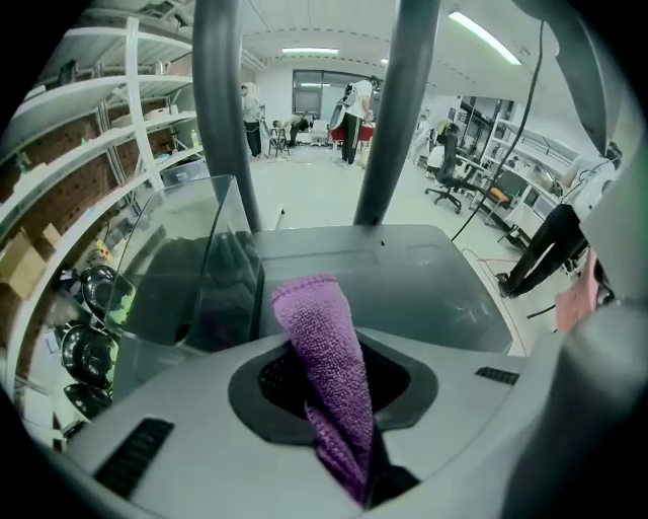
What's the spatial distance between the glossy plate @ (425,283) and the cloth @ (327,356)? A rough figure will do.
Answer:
I get 15 cm.
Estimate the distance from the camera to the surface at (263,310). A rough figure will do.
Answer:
Roughly 13 cm from the viewpoint.
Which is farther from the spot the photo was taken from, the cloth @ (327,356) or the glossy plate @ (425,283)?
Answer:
Probably the glossy plate.
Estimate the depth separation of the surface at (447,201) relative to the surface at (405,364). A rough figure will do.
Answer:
Looks like 218 cm.
